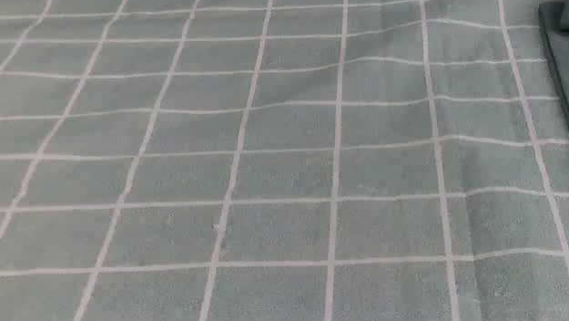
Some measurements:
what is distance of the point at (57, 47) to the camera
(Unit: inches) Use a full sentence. The picture puts the point at (57, 47) at a depth of 20 in.
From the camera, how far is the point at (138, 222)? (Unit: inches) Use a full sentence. The picture puts the point at (138, 222) at a depth of 14 in.
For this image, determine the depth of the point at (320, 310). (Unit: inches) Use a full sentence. In this image, the depth of the point at (320, 310) is roughly 12 in.
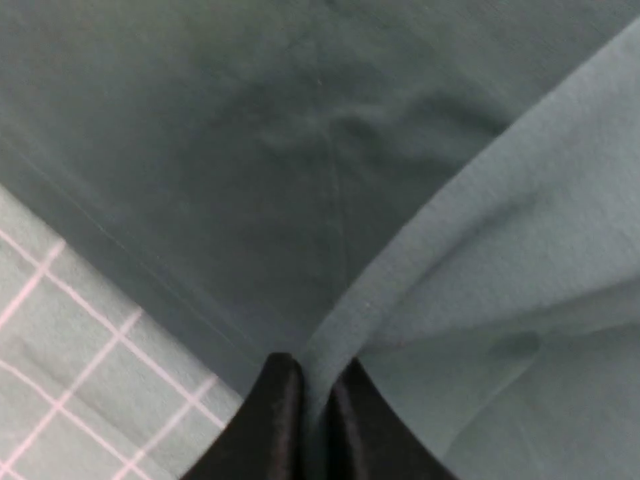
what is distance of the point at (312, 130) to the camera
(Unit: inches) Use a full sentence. The picture puts the point at (312, 130) at a depth of 8 in.
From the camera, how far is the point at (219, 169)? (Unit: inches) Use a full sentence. The picture puts the point at (219, 169) at a depth of 8 in.
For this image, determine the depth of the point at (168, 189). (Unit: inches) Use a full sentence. In this image, the depth of the point at (168, 189) is roughly 8 in.
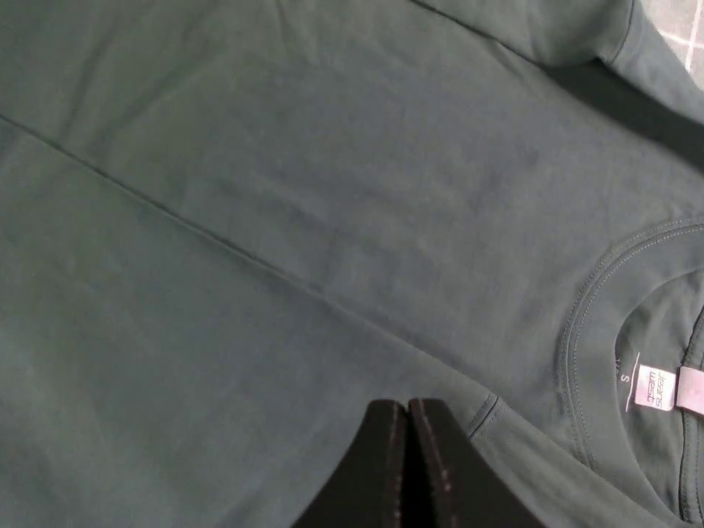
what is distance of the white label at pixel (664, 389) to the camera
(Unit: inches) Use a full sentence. The picture puts the white label at pixel (664, 389) at a depth of 13 in.
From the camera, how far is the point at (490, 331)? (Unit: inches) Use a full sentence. The picture puts the point at (490, 331) at a depth of 13 in.
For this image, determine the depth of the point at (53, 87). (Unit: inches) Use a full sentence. In this image, the depth of the point at (53, 87) is roughly 13 in.
